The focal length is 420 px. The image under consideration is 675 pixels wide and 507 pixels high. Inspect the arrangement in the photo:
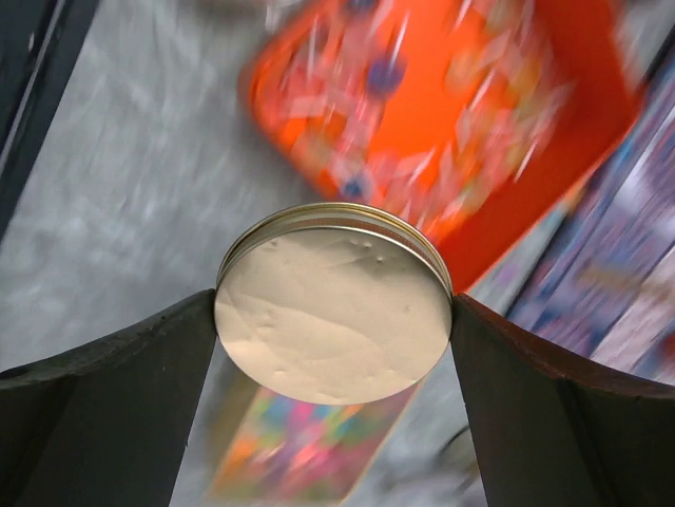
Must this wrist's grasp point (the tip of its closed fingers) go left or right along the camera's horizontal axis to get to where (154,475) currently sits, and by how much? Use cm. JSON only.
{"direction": "left", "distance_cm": 4.2}

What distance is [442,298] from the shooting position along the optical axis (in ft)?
0.441

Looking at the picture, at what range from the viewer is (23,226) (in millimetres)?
221

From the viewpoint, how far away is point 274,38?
0.226 meters

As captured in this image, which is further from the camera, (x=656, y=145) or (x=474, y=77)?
(x=656, y=145)

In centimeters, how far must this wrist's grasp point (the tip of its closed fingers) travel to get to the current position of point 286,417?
21.1

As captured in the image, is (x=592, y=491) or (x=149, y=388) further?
(x=149, y=388)

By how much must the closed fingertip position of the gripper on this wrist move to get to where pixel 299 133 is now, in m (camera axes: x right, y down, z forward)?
(-0.022, -0.087, 0.093)

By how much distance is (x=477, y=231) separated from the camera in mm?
296

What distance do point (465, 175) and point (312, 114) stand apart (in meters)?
0.122

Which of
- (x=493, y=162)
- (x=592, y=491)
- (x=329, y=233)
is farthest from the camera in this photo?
(x=493, y=162)

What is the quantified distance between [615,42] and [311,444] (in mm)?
354

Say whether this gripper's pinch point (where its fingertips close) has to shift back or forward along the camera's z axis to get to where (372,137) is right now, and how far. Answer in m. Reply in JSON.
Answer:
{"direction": "forward", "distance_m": 0.111}

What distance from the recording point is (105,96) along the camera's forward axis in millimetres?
211

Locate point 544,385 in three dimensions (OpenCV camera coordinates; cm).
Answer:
(3.7, 2.5, 7.6)

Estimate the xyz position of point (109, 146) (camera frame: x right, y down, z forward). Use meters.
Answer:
(-0.127, -0.056, 0.220)

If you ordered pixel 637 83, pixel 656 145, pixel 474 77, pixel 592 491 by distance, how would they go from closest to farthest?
1. pixel 592 491
2. pixel 474 77
3. pixel 637 83
4. pixel 656 145

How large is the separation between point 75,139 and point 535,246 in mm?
341

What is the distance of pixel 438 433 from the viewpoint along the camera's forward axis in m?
0.416

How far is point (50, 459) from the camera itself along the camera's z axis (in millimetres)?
67

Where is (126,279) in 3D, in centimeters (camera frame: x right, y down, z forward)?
(-13.4, 1.7, 25.1)

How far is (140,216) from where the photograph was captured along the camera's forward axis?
23.9 centimetres

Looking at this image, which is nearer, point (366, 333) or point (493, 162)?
point (366, 333)

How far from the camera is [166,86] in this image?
0.218 metres

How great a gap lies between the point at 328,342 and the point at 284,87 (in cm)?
15.2

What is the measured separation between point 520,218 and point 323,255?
19.7 centimetres

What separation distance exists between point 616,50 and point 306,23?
18.2 cm
